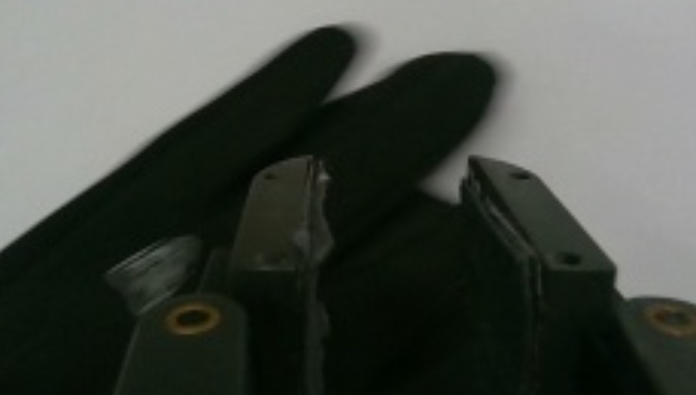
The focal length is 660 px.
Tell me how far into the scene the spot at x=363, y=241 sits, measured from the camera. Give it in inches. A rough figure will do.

7 in

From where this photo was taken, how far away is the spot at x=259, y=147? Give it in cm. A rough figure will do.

18 cm

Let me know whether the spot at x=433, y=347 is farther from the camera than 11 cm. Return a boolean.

true

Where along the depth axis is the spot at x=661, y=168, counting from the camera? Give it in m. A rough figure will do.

0.17 m

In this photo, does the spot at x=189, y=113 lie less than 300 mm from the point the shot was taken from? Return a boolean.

true

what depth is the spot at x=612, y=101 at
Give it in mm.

182 mm

